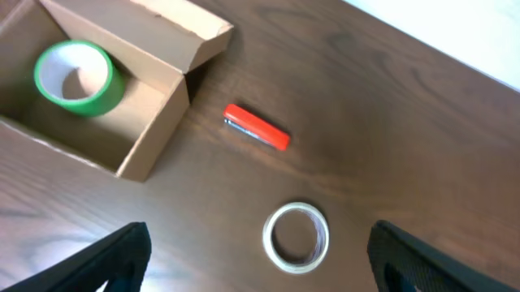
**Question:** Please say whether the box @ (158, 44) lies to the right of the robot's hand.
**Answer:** No.

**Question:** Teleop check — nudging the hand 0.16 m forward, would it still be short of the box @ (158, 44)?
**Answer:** Yes.

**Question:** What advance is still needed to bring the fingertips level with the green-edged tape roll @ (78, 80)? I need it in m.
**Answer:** Close to 0.302 m.

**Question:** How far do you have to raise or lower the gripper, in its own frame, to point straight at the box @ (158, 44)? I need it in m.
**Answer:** Shift 0.050 m up.

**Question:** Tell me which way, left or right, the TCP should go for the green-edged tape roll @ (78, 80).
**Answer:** Left!

